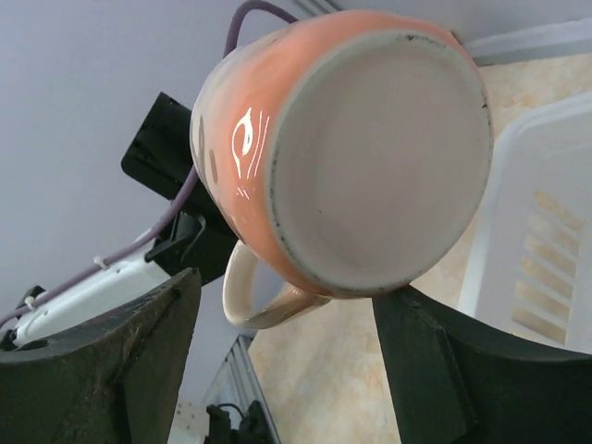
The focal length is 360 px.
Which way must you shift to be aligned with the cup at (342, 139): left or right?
Right
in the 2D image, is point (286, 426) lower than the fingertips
Yes
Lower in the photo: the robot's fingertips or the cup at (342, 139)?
The robot's fingertips
